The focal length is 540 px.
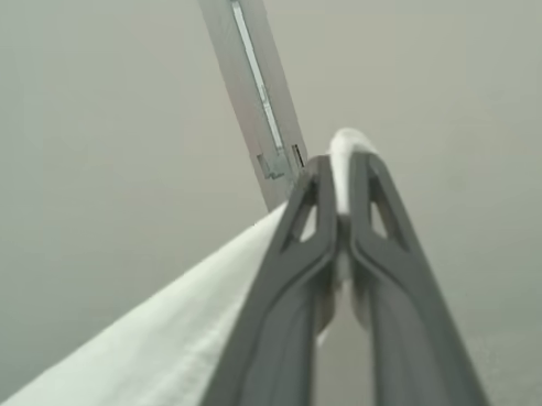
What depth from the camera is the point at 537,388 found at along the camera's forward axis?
395 mm

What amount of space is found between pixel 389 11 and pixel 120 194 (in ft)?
1.47

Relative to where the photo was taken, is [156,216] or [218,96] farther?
[156,216]

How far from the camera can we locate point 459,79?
642 millimetres

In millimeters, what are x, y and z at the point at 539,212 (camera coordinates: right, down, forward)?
(345, 14, 680)

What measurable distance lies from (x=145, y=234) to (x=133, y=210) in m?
0.04

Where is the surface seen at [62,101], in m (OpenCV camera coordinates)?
(-0.287, -0.141, 0.765)

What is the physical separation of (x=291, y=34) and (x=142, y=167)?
10.98 inches

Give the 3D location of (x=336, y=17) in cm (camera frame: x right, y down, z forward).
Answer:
(8.0, -23.1, 64.9)

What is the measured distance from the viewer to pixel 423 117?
2.197ft

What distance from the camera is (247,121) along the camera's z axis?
28.31 inches

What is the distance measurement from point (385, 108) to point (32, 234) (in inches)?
21.56

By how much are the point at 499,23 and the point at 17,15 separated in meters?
0.63

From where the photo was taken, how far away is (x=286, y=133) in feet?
2.35

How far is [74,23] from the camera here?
2.375ft

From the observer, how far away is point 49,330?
90.1 centimetres

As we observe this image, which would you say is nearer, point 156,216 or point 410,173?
point 410,173

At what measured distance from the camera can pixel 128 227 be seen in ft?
2.65

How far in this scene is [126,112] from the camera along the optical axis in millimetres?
751

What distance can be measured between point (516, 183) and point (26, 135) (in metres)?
0.67
